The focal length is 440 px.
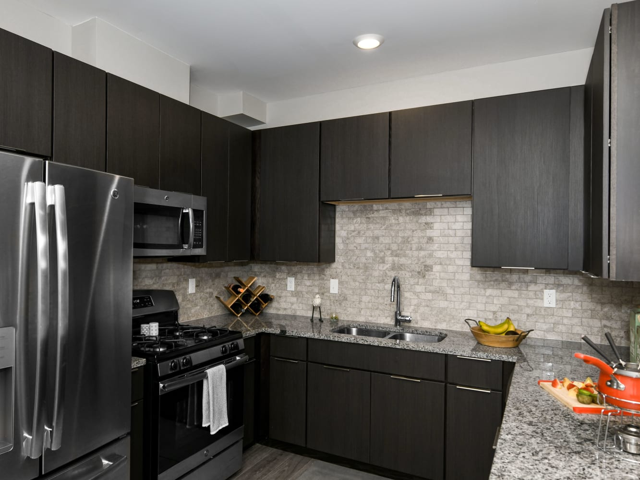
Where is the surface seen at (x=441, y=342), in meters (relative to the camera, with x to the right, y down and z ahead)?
(0.77, 0.64, 2.67)

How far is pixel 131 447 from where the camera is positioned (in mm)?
2212

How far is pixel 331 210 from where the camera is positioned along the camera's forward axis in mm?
3455

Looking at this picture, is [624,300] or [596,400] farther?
[624,300]

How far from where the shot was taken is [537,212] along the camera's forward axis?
2.43 metres

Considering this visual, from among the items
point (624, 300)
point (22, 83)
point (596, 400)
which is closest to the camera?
point (596, 400)

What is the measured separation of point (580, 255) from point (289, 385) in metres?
2.07

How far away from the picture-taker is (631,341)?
2.09 meters

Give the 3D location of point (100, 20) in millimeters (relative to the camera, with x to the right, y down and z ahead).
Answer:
(-1191, -1213, 2571)

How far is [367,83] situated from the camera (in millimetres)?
3346

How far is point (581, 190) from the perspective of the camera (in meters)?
2.30

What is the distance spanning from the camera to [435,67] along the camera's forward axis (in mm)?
2976

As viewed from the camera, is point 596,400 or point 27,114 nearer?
point 596,400

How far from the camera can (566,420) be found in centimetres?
143

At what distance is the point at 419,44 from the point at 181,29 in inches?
55.0

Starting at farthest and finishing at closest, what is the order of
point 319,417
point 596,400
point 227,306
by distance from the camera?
point 227,306
point 319,417
point 596,400

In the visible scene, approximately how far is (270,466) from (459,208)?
2173 millimetres

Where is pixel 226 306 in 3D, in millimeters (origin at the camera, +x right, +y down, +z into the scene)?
(-725, 530, 3589)

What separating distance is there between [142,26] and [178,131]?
0.60 meters

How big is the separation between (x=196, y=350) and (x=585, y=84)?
2635mm

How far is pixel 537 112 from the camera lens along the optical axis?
8.00 feet

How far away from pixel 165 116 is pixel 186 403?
1.70 meters
